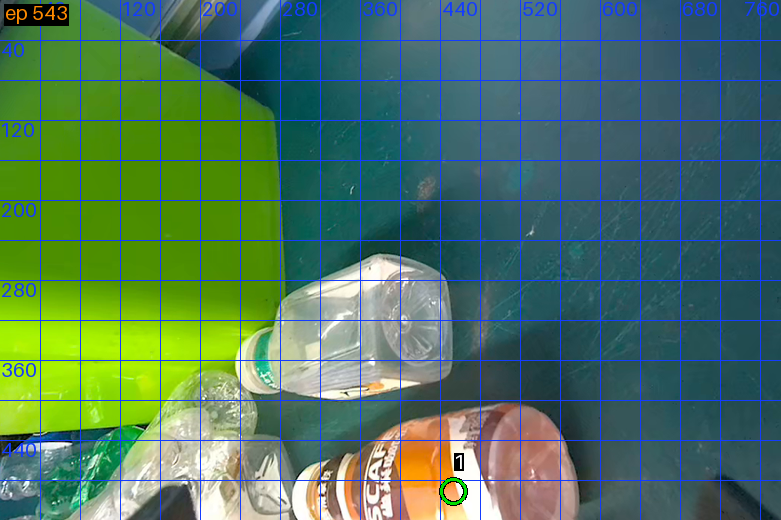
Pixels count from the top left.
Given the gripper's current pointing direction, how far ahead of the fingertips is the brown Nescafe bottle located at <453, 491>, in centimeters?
about 6.2 centimetres

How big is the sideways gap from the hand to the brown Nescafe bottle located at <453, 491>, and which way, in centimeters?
right 1.1 centimetres

